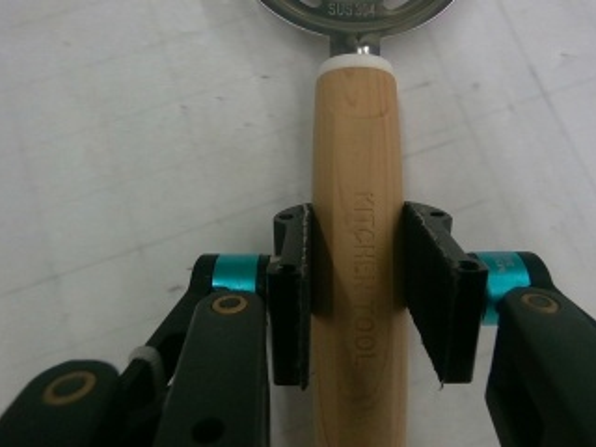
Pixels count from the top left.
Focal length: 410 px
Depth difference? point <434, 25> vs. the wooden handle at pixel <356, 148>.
The range offset of point <434, 25> beyond the wooden handle at pixel <356, 148> is 3.4 centimetres.
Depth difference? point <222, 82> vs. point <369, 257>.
The range offset of point <222, 82> beyond point <369, 257> is 3.7 centimetres.
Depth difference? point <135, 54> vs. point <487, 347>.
The range offset of point <135, 54> beyond point <487, 347> is 2.7 centimetres.
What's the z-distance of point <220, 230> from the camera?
The distance from the camera to point <220, 230> is 11.5 centimetres.
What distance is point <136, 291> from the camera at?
Judging by eye, point <136, 291> is 11.3 centimetres from the camera.
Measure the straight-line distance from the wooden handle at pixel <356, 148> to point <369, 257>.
The distance from the wooden handle at pixel <356, 148> to point <369, 257> is 2.4 centimetres.
